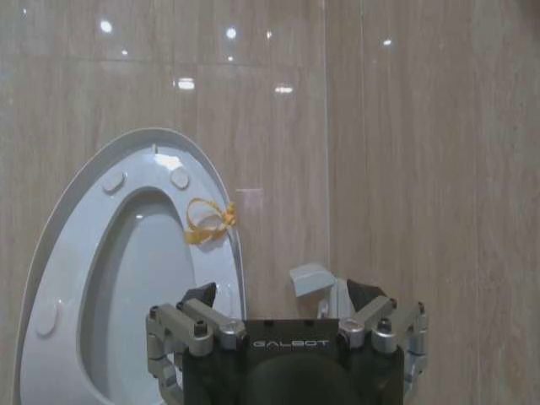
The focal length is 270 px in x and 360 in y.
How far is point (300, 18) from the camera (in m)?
0.908
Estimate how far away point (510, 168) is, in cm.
33.3
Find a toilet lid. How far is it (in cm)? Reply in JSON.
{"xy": [113, 257], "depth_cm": 53.0}
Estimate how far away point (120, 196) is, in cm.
53.6
